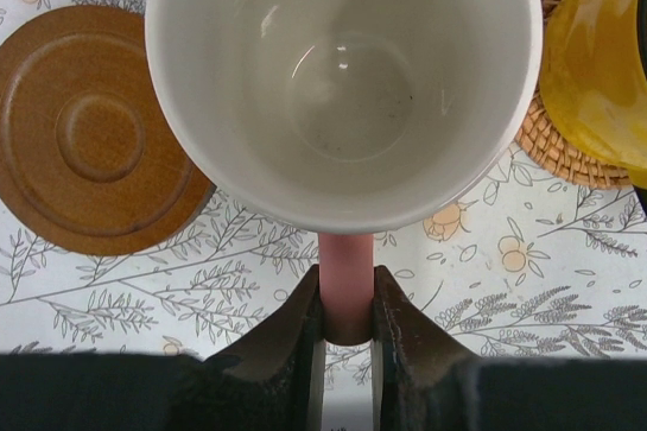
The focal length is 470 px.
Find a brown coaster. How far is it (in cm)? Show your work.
Location: (82, 154)
Edges: (33, 20), (130, 252)
Apparent span = sqrt((130 - 33)^2 + (252 - 20)^2) = 251 px
True span ≈ 10.7 cm
Distance = focal length * true span / apparent span = 470 * 10.7 / 251 = 20.0 cm
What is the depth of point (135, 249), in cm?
20.8
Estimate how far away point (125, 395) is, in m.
0.032
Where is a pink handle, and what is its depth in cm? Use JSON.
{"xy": [346, 255], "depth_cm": 12.1}
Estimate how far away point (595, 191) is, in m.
0.207
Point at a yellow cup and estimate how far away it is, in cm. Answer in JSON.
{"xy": [634, 74], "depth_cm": 11.8}
